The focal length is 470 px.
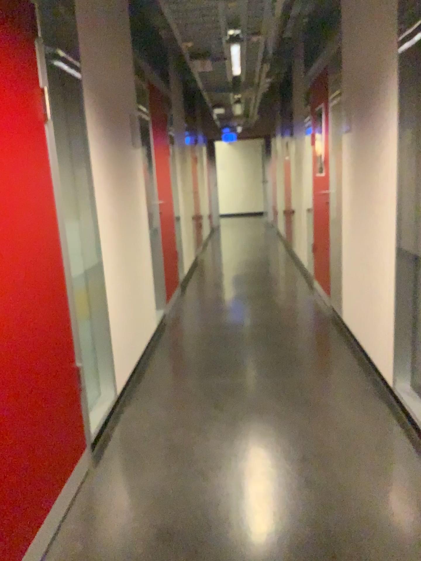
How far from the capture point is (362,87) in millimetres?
2779

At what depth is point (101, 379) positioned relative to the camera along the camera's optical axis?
2494mm

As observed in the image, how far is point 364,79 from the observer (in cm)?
273

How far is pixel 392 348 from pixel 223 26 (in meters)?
2.64

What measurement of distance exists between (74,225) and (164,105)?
8.18 feet

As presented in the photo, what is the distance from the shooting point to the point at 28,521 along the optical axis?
5.11 feet

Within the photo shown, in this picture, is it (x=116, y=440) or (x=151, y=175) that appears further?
(x=151, y=175)

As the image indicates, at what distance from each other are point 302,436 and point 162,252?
2454 millimetres

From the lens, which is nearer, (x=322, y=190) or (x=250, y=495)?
(x=250, y=495)

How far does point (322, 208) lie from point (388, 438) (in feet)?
8.65

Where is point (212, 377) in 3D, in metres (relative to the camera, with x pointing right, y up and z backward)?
(0.02, -0.65, -2.99)

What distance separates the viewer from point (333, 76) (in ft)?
12.1

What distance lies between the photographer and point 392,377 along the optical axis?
250cm

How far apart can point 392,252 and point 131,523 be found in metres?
1.67

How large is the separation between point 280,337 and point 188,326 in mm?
811

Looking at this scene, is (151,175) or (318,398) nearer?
(318,398)

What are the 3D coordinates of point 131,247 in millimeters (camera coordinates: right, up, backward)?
(-518, 177, -3143)

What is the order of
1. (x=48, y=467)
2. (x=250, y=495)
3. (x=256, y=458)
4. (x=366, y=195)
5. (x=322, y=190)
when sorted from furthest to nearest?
(x=322, y=190), (x=366, y=195), (x=256, y=458), (x=250, y=495), (x=48, y=467)

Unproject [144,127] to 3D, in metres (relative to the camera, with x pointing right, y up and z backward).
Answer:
(-0.53, 1.21, -3.90)

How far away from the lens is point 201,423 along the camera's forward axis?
244 cm

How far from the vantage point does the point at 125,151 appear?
9.97 ft

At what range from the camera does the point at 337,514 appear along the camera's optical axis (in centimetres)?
174

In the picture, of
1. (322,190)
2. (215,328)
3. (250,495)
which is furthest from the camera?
(322,190)
